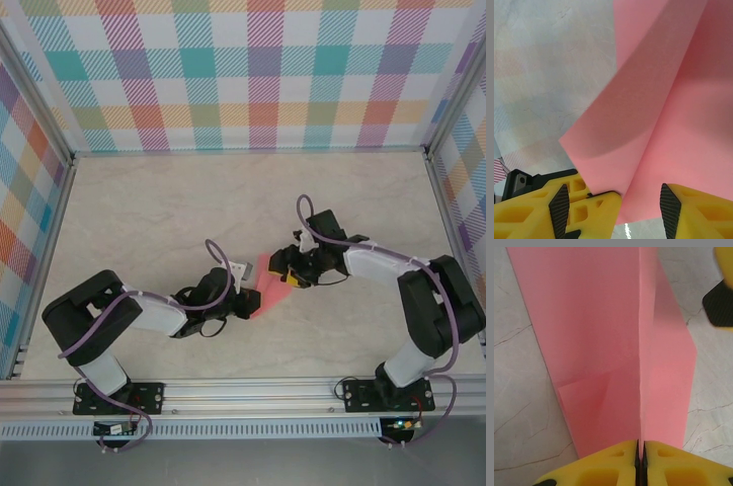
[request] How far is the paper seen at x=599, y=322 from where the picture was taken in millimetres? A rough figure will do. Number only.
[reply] 128
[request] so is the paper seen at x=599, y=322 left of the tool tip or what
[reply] yes
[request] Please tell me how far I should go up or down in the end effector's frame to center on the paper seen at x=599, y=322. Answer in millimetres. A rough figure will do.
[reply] 34 up
